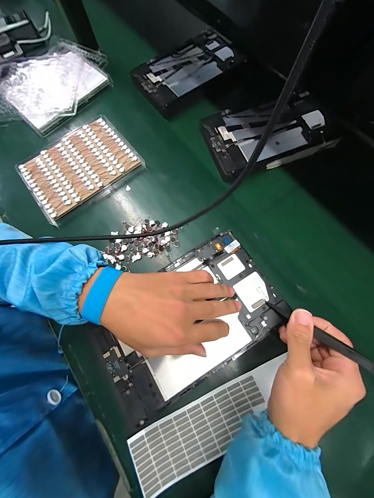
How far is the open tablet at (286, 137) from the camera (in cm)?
39.6
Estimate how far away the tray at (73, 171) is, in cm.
39.4
